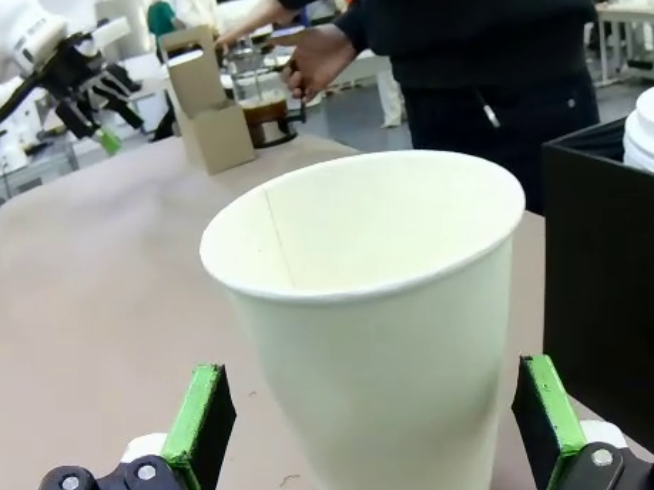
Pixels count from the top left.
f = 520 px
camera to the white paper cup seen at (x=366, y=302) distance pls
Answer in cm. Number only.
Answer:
10.6
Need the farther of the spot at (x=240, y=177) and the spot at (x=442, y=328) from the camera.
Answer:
spot at (x=240, y=177)
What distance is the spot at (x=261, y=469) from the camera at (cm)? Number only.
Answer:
26.3
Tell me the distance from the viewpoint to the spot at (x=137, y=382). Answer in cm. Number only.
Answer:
35.4
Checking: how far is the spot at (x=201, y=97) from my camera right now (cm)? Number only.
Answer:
78.2
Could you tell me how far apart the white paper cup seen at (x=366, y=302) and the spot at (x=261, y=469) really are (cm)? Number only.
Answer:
19.7
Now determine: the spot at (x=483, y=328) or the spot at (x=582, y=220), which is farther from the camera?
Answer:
spot at (x=582, y=220)
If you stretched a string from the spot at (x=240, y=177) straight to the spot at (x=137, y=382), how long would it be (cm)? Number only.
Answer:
43.1
